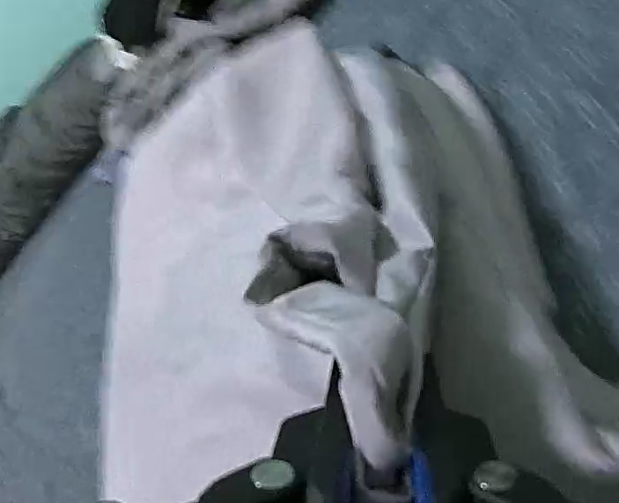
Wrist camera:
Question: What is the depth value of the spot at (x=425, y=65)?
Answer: Approx. 34.4 centimeters

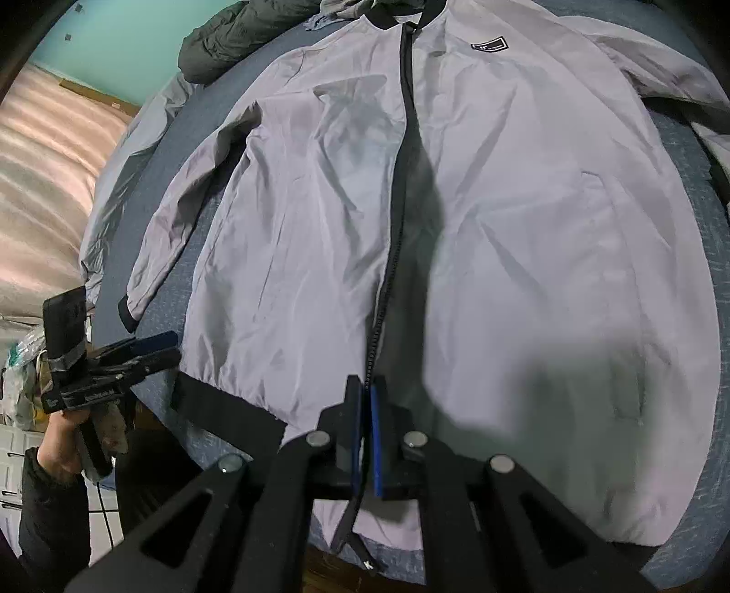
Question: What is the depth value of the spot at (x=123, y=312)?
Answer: Approx. 39.4 centimeters

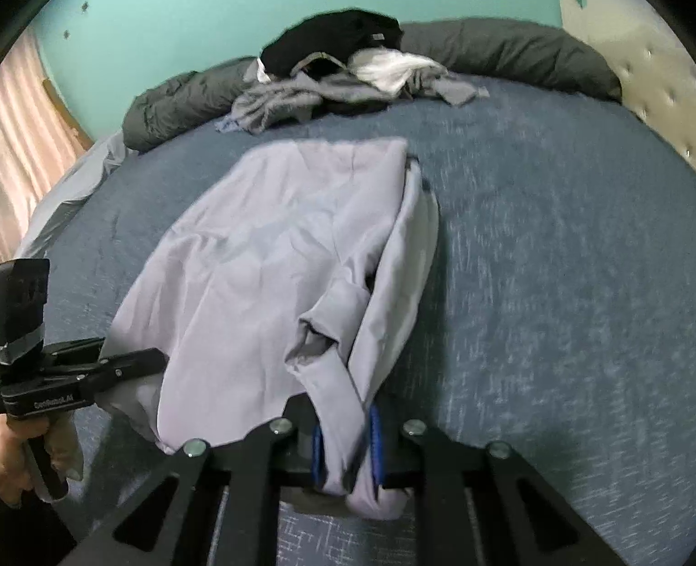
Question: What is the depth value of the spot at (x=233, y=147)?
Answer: Approx. 57.2 centimeters

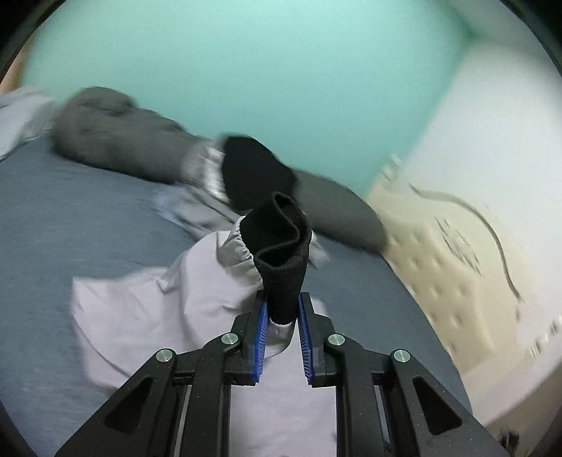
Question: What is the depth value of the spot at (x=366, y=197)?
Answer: Approx. 142.5 centimeters

